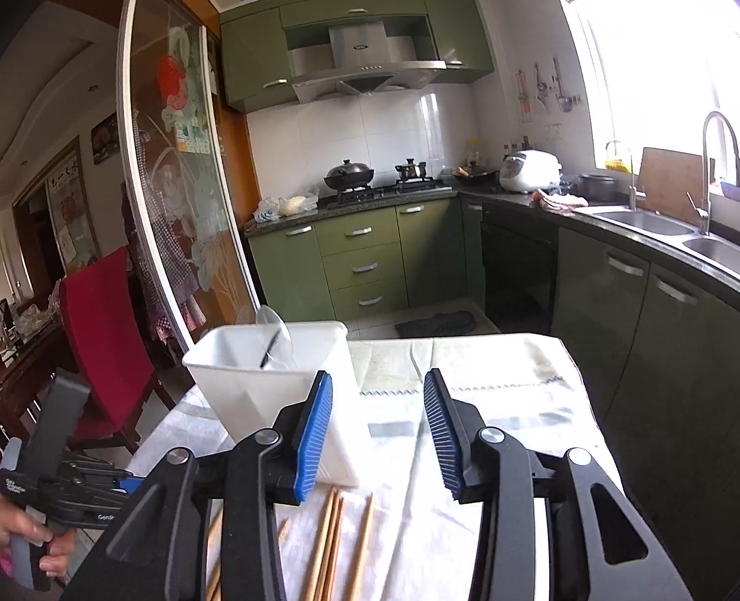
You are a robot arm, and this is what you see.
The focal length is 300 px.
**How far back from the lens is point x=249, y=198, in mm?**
1862 mm.

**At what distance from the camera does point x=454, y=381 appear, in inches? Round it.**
I'd estimate 15 in.

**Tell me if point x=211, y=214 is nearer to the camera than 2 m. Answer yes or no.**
Yes

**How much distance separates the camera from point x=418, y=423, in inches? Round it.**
It's 12 in away.

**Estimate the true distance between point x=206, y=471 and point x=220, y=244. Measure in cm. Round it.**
Around 151 cm, point to point.

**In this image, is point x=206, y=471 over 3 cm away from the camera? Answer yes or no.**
Yes

